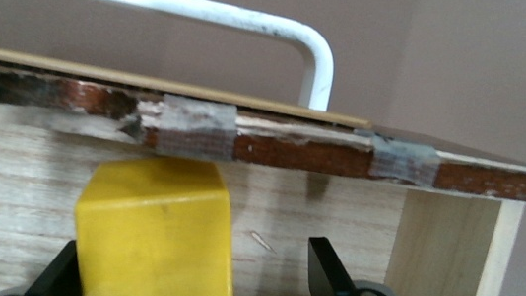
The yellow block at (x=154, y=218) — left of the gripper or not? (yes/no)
Yes.
